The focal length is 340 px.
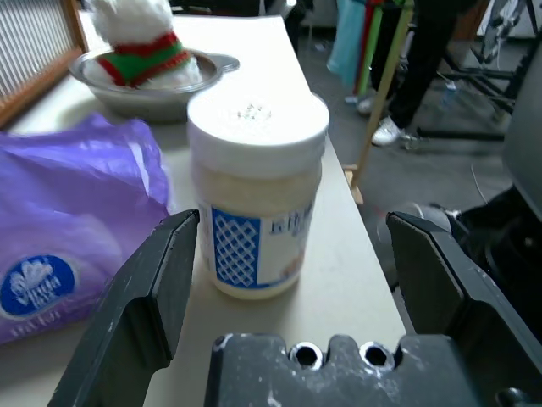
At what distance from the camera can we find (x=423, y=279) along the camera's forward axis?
86 millimetres

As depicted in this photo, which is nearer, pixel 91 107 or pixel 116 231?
pixel 116 231

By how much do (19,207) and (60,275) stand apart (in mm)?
32

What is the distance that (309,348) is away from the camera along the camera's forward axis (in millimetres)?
62

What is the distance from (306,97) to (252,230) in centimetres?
6.6

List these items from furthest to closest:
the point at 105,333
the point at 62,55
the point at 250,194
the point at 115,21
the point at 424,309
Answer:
the point at 62,55 > the point at 115,21 > the point at 250,194 > the point at 424,309 > the point at 105,333

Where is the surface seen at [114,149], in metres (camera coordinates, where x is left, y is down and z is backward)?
(0.075, -0.026, -0.161)

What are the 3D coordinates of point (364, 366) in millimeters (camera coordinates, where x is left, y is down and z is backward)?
(-17, 29, -59)

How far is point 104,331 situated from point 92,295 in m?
0.10

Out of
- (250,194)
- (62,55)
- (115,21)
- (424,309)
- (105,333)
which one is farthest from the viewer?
(62,55)

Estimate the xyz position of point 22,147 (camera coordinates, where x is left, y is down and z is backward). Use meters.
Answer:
(0.101, -0.023, -0.134)

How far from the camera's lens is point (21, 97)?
13.38 inches

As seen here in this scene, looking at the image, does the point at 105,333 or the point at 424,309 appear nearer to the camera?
the point at 105,333

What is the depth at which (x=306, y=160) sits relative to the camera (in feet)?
0.44

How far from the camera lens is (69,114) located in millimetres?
346

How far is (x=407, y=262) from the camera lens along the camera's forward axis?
0.10 meters

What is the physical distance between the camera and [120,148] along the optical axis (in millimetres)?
163

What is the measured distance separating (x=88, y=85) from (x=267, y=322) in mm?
270

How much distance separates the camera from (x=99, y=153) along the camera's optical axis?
0.15 m

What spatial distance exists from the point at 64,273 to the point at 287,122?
0.11m

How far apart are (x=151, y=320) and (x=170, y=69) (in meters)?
0.30

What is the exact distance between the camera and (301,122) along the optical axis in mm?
137

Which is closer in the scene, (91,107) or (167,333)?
(167,333)
